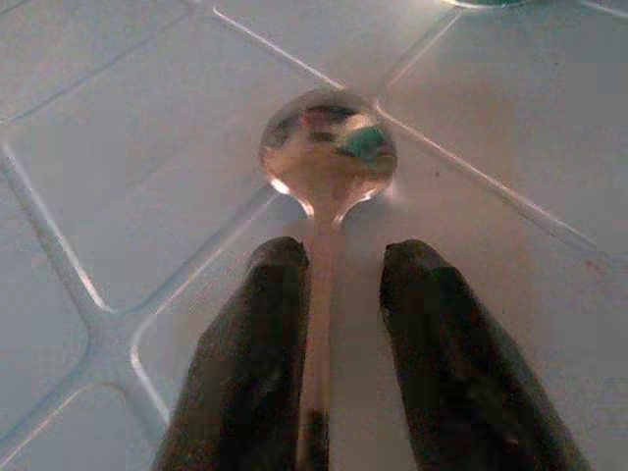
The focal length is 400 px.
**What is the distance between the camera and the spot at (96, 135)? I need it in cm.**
Maybe 13.6 cm.

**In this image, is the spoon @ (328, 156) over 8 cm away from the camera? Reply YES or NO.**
YES

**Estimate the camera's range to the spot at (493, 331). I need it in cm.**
That's 7.0 cm.

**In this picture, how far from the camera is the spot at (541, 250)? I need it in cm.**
Roughly 9.8 cm from the viewpoint.

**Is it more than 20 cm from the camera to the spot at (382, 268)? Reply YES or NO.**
NO

